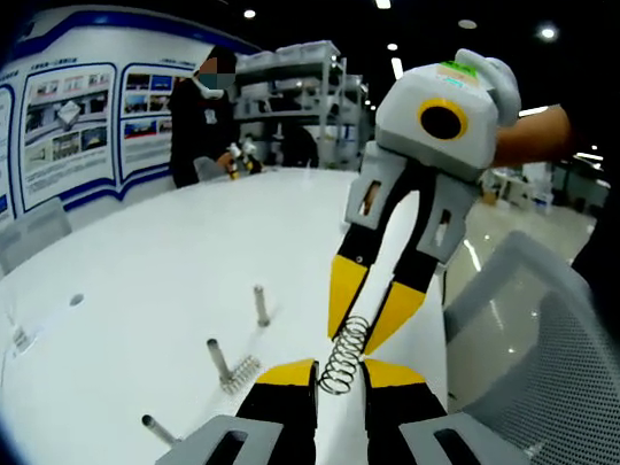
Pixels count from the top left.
**Question:** Need depth of the spot at pixel (179, 289) from the camera. [millimeters] Format: JSON
**Answer:** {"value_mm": 360}

**Question:** How far away does the spot at pixel (297, 378) sit from the point where this was shot? [millimeters] Format: JSON
**Answer:** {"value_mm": 83}

**Question:** Work out how far the spot at pixel (272, 87) is from the camera's viewpoint. [millimeters] Format: JSON
**Answer:** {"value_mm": 3261}

**Question:** Which of the spot at pixel (308, 190) and the spot at pixel (338, 53) is the camera farther from? Format: JSON
**Answer:** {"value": "spot at pixel (338, 53)"}

